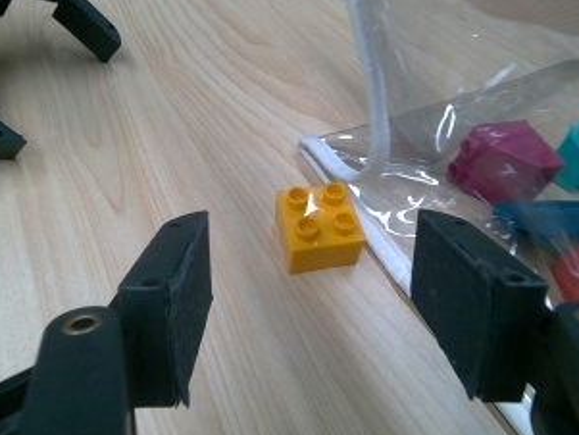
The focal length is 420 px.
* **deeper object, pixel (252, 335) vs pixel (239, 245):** pixel (239, 245)
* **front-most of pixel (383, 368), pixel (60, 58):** pixel (383, 368)
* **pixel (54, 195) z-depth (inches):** 7.9
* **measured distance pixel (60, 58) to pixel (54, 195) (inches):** 4.7
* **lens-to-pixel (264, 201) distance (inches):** 8.1
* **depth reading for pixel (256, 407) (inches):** 5.9
